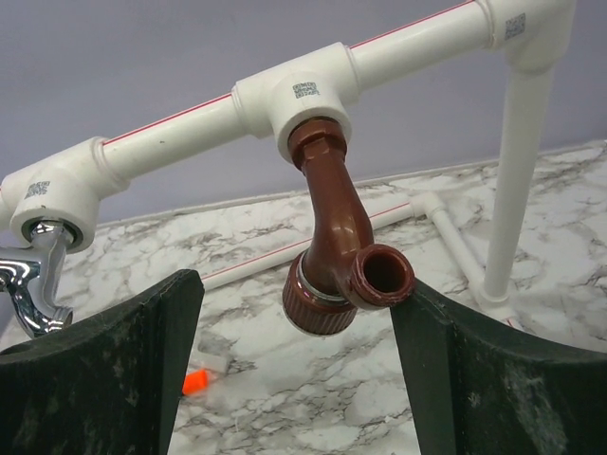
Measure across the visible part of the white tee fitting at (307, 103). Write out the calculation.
Real size: about 6.1 cm
Opposite edges: (246, 128), (358, 84)
Apparent size = sqrt((358 - 246)^2 + (128 - 84)^2) = 120 px
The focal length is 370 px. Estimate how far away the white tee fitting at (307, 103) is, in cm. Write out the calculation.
Depth = focal length * real size / apparent size = 370 * 6.1 / 120 = 18.8 cm
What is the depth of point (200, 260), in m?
0.682
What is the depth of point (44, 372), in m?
0.063
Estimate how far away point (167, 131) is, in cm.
19.7
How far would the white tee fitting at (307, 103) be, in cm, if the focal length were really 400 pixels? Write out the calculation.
Depth = focal length * real size / apparent size = 400 * 6.1 / 120 = 20.3 cm
